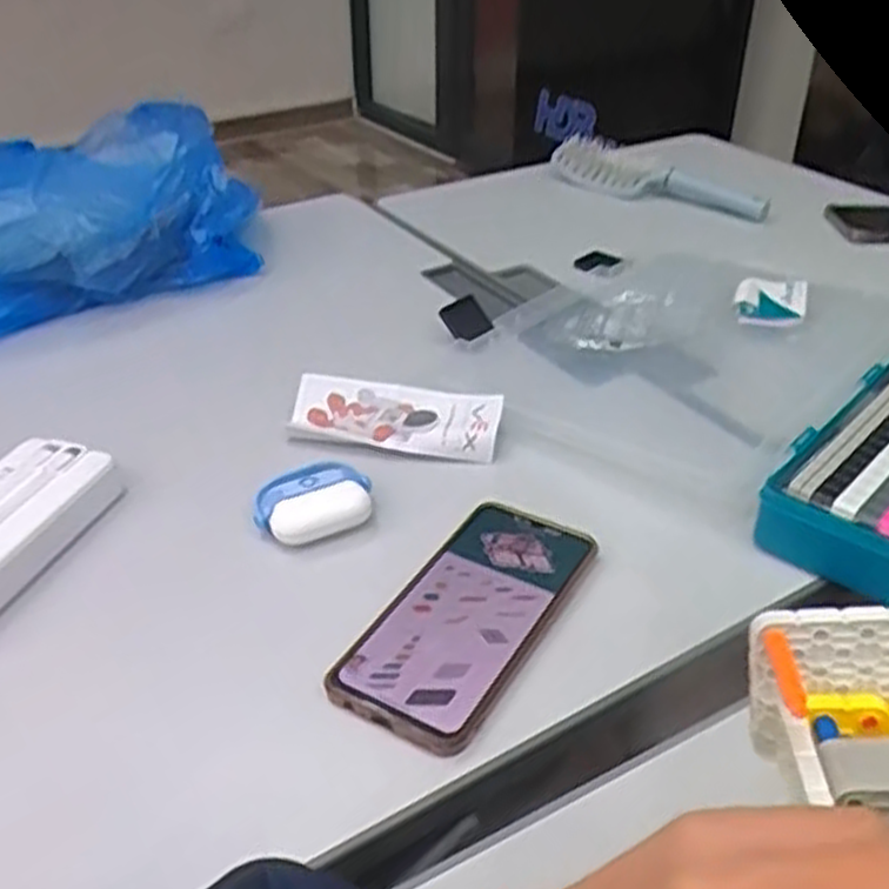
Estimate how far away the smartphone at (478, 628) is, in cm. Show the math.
Edges: (532, 514), (382, 726)
Actual span across the line of sight: about 13.4 cm
Span in pixels = sqrt((532 - 382)^2 + (726 - 514)^2) = 260 px
Focal length: about 930 px
Depth = focal length * actual span / span in pixels = 930 * 13.4 / 260 = 47.9 cm
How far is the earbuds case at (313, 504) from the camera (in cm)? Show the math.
Edges: (254, 523), (370, 483)
Actual span across the line of sight: about 7.1 cm
Span in pixels = sqrt((370 - 254)^2 + (523 - 483)^2) = 123 px
Depth = focal length * actual span / span in pixels = 930 * 7.1 / 123 = 53.7 cm
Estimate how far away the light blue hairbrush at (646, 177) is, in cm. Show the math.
Edges: (555, 151), (764, 220)
Actual span across the line of sight: about 23.2 cm
Span in pixels = sqrt((764 - 555)^2 + (220 - 151)^2) = 220 px
Depth = focal length * actual span / span in pixels = 930 * 23.2 / 220 = 98.1 cm
